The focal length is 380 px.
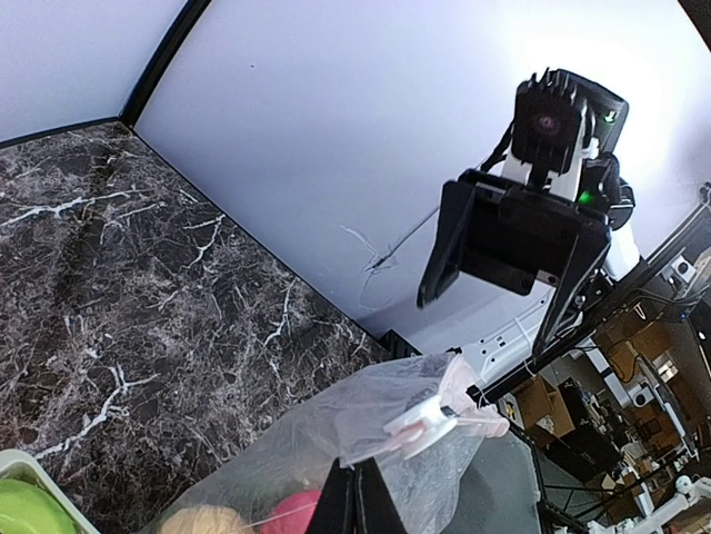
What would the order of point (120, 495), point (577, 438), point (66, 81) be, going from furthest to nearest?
1. point (577, 438)
2. point (66, 81)
3. point (120, 495)

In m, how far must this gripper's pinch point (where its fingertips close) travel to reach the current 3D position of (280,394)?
0.41

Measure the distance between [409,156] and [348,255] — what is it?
0.22m

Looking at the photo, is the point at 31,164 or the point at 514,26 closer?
the point at 31,164

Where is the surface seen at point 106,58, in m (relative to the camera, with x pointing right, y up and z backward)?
(-0.402, 0.351, -0.483)

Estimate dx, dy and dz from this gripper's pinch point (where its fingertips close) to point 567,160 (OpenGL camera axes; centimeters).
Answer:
(11.2, 11.0, -7.7)

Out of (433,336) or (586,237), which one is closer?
(586,237)

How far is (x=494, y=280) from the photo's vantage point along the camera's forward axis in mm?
245

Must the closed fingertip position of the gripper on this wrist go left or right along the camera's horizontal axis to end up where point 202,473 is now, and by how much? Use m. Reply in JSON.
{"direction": "left", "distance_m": 0.144}

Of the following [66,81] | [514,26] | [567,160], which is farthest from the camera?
[514,26]

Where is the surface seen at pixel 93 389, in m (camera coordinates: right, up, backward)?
(-0.242, -0.116, -0.299)

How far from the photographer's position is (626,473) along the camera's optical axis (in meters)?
2.93

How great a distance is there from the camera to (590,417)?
2814 mm

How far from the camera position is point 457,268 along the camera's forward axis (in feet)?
0.79

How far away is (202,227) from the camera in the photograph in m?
0.59

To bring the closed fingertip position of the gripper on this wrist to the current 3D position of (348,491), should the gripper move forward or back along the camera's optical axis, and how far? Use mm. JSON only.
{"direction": "back", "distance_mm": 19}

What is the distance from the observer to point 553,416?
298.0 centimetres

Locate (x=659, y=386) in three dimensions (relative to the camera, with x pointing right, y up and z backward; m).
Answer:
(0.576, -0.216, -0.511)

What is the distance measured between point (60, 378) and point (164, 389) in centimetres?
11.4

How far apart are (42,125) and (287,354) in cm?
54.2

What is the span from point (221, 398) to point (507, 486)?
0.63m

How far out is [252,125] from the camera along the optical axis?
65.8 cm

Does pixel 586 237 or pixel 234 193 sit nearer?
pixel 586 237

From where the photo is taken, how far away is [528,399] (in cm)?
307.9

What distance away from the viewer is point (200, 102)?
65.3 centimetres

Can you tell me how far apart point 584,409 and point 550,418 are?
13.95 inches

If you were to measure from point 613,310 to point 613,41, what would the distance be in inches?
18.91
